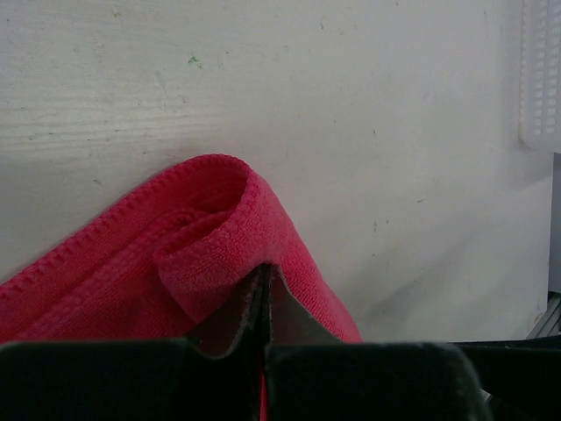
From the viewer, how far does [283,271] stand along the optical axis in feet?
0.473

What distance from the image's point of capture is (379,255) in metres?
0.248

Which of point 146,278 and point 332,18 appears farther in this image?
point 332,18

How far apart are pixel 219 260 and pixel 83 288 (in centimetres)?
5.1

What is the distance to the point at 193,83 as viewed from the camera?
14.9 cm

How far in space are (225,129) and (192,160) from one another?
0.030m

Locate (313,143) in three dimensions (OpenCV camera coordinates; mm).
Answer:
(16, -40, 197)

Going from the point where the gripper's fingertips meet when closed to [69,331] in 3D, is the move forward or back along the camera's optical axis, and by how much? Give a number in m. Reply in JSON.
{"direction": "back", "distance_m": 0.030}

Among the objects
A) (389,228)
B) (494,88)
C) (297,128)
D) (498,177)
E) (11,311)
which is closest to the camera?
(11,311)

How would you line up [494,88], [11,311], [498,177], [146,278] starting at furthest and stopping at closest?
1. [498,177]
2. [494,88]
3. [146,278]
4. [11,311]

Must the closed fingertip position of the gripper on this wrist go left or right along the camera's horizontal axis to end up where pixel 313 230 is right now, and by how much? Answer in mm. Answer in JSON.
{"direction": "right", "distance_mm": 24}

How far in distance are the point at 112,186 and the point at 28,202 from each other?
2.7 centimetres

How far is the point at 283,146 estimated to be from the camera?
18.3 cm

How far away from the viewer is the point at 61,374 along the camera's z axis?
0.103ft

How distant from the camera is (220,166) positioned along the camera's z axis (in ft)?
0.458

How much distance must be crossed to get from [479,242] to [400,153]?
0.606 ft

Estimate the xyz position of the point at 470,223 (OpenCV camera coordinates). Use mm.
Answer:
(187, 10, 346)

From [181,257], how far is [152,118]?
60 mm

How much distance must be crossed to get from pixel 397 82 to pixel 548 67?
0.255 metres

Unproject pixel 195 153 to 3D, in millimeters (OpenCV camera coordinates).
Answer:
(-40, -26, 152)

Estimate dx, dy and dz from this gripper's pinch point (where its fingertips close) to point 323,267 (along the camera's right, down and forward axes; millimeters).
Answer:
(31, 9, 63)

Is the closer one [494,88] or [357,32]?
[357,32]

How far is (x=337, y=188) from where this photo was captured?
0.213 meters

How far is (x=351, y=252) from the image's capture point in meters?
0.227

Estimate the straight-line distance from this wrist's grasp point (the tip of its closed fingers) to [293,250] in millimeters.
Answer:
14

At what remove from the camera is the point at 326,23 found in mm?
196

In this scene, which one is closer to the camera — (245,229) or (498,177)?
(245,229)
